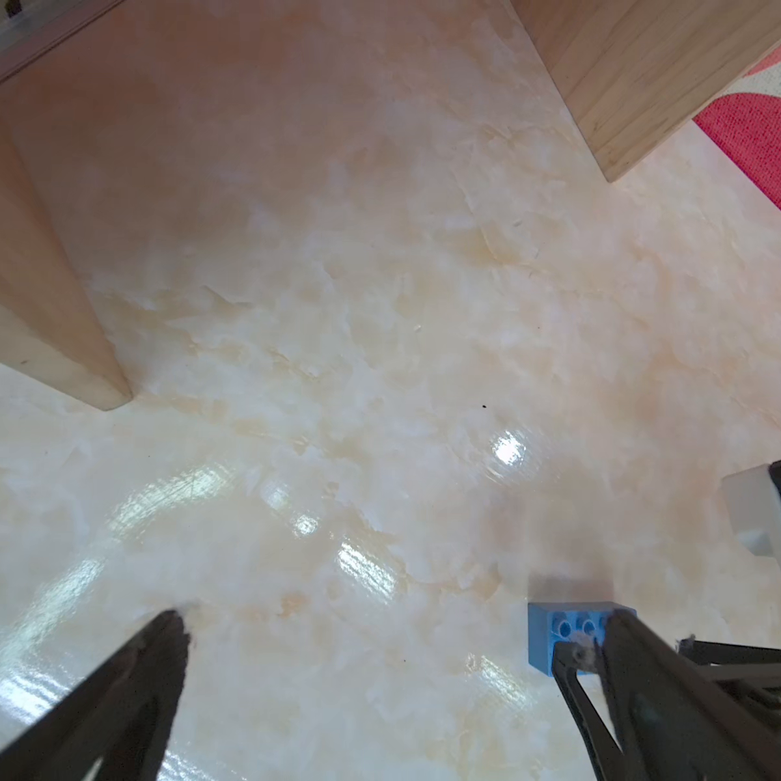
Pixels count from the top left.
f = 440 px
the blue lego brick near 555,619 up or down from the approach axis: down
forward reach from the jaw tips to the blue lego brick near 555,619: 0.094 m
